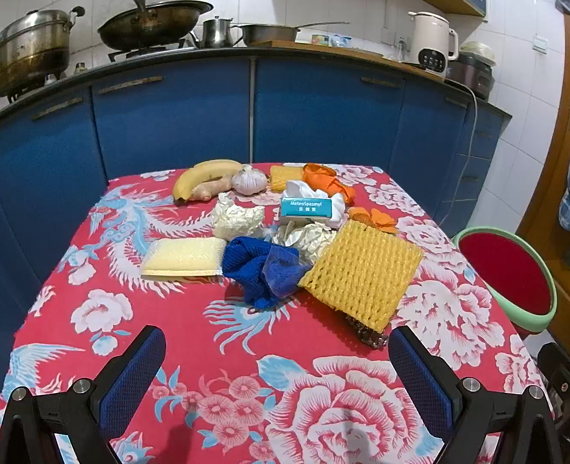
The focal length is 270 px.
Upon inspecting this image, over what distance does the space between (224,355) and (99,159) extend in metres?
0.581

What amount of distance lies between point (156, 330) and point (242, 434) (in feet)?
0.362

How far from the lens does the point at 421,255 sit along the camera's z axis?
7.70 inches

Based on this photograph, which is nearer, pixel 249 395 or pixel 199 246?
pixel 249 395

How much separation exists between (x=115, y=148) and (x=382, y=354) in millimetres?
656

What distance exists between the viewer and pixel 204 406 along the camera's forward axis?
0.509 ft

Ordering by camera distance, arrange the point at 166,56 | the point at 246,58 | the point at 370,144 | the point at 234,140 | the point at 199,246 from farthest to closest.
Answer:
the point at 370,144 > the point at 234,140 > the point at 246,58 > the point at 166,56 > the point at 199,246

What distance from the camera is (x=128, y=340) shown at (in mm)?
191

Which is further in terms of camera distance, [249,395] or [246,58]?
[246,58]

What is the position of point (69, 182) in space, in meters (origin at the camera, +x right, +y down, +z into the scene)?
(-0.539, -0.137, 0.501)

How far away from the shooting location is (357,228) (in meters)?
0.230

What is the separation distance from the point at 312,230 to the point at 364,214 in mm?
118

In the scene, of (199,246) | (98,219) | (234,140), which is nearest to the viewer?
(199,246)

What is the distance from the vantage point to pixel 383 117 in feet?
2.355

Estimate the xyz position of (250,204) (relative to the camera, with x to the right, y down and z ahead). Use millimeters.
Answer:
(-50, -41, 389)

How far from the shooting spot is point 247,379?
0.582 ft

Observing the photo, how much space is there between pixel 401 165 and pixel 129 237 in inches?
33.65

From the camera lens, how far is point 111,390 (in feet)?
0.187

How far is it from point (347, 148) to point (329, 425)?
2.373 ft

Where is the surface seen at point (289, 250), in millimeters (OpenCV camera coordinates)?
(4, 17, 245)

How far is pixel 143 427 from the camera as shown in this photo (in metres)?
0.132

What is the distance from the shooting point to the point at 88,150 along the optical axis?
48.6cm

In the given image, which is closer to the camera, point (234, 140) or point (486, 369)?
point (486, 369)
